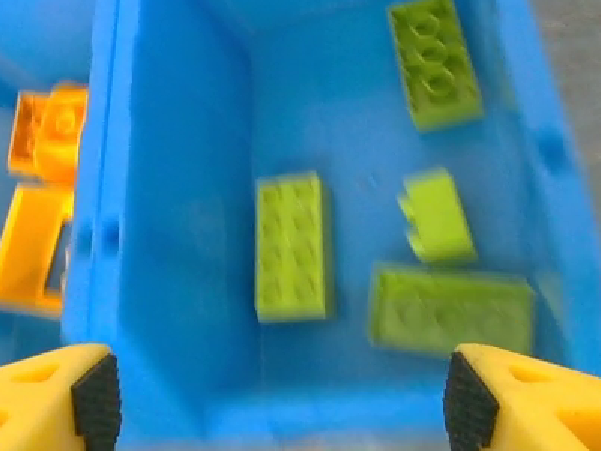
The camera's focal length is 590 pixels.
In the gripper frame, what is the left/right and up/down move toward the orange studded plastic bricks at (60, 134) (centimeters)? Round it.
12 cm to the left; 6 cm down
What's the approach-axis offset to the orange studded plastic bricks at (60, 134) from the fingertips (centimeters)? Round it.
23 cm
